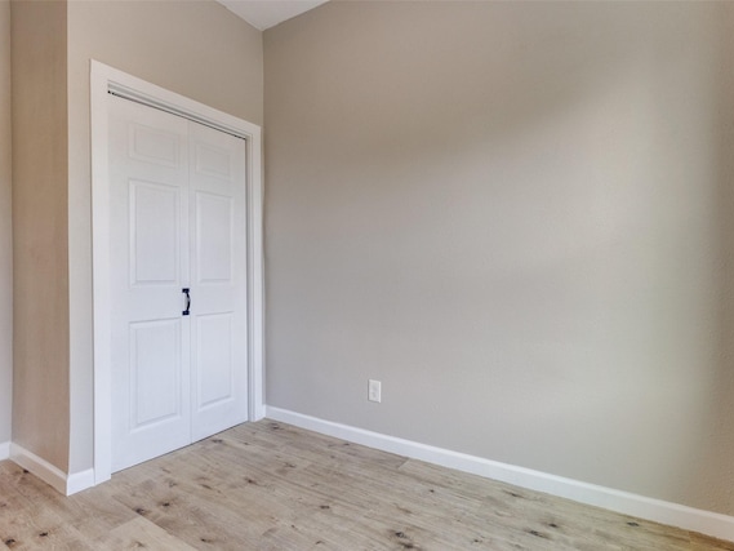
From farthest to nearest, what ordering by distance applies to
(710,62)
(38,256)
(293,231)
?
(293,231) → (38,256) → (710,62)

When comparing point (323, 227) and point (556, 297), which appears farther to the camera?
point (323, 227)

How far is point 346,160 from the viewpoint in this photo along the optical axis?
2445 millimetres

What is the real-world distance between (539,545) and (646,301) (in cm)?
109

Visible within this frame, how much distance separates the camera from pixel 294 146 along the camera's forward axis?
2675 millimetres

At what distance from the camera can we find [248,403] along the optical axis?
2.79 metres

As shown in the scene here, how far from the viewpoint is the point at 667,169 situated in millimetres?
1643

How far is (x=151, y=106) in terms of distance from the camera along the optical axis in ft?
7.16

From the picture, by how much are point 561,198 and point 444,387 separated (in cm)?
114

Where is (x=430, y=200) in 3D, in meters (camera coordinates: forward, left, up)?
(2.16, -0.35, 0.42)

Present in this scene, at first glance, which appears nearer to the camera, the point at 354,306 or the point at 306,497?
the point at 306,497

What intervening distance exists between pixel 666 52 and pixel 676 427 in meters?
1.56

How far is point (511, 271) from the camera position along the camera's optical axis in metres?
1.96

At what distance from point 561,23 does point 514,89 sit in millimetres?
325

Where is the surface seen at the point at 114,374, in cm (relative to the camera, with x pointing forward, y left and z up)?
(200, 132, -52)

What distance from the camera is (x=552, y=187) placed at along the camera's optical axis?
6.09 feet

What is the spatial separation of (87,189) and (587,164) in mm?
2383

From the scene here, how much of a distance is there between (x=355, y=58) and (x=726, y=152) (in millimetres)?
1925

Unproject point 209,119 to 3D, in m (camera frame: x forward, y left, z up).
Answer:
(2.45, 1.01, 1.00)

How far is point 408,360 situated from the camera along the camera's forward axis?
2.25 metres

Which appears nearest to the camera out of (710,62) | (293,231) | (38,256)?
(710,62)

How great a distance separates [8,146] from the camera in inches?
86.0

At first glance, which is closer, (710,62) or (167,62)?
(710,62)
